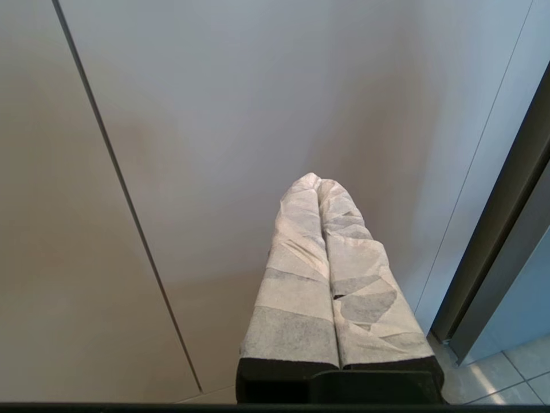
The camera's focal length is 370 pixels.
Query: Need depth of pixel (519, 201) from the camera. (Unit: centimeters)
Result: 59.1
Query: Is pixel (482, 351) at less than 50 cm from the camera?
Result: no
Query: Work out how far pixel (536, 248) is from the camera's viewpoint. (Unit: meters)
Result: 0.575
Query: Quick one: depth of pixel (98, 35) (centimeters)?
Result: 28.2
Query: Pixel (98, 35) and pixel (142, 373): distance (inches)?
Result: 20.2
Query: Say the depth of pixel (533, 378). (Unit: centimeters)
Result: 83.7
